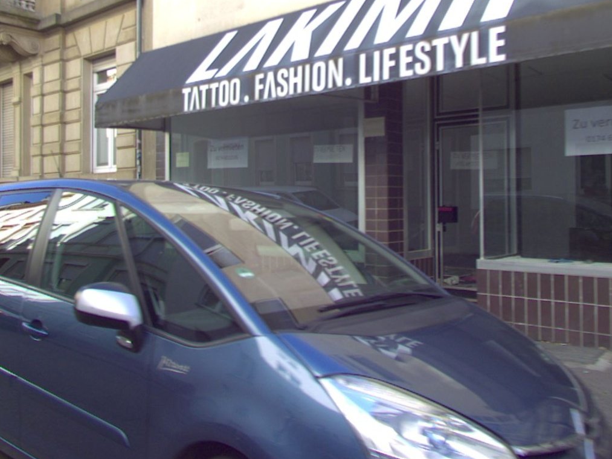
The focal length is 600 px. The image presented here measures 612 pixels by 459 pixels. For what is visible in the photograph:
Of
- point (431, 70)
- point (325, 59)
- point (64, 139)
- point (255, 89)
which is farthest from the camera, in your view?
point (64, 139)

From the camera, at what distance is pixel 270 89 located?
624 centimetres

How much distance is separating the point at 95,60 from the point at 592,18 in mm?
8849

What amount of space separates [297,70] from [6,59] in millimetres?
8485

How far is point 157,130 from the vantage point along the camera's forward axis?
9338 mm

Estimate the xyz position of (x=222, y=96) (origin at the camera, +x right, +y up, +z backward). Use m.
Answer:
(-0.95, 1.46, -6.69)

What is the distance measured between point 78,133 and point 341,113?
17.1 ft

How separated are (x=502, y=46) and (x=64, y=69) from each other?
885 centimetres

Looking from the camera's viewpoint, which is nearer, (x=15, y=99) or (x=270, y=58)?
(x=270, y=58)

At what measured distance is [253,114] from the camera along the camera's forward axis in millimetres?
10656

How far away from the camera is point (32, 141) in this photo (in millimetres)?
11620

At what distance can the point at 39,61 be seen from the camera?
11.3m

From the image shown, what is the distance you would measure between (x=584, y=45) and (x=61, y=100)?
9.43 meters

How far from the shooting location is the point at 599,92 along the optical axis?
10.3 meters

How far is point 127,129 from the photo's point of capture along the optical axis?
9.79 meters

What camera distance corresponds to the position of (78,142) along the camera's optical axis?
10753 mm

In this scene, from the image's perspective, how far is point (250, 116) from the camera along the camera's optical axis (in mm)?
10631

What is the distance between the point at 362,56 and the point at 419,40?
2.05 feet

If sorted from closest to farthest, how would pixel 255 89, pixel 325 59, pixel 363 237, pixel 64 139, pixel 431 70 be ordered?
pixel 363 237, pixel 431 70, pixel 325 59, pixel 255 89, pixel 64 139

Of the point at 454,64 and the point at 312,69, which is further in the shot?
the point at 312,69

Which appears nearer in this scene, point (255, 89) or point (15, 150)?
point (255, 89)

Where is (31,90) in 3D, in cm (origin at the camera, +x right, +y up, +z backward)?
(-566, 276, -1201)

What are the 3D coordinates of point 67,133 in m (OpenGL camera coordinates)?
(-4.44, 1.74, -10.97)
